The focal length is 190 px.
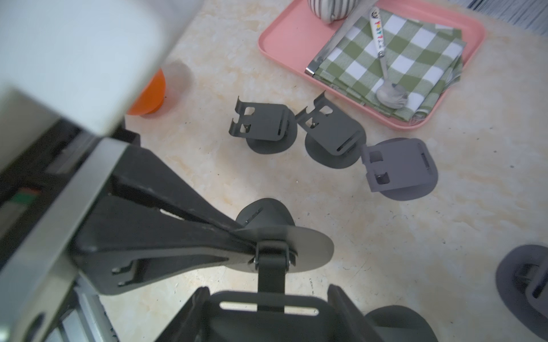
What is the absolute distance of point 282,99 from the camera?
0.32 m

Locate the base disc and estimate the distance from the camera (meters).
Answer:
[308,246], 0.115 meters

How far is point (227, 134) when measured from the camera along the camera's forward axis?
31.3 cm

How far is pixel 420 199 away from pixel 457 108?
139 mm

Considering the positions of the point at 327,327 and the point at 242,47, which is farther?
the point at 242,47

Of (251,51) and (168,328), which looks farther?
(251,51)

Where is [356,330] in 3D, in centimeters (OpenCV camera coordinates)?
(2.9, 4.7, 6.5)

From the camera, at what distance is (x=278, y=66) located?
0.34 metres

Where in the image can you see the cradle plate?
(267, 323)

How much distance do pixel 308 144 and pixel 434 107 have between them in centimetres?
17.2

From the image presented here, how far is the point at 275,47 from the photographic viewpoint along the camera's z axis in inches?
13.75

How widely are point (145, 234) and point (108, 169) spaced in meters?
0.03

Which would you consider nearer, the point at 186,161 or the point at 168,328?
the point at 168,328

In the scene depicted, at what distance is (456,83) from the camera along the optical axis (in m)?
0.28

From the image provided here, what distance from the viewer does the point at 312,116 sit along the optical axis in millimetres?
280

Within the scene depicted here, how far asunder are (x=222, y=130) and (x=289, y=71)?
0.15m

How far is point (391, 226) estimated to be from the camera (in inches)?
9.27

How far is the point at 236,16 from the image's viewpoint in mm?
394

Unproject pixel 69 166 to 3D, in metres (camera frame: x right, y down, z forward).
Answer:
(-0.075, -0.006, 0.072)
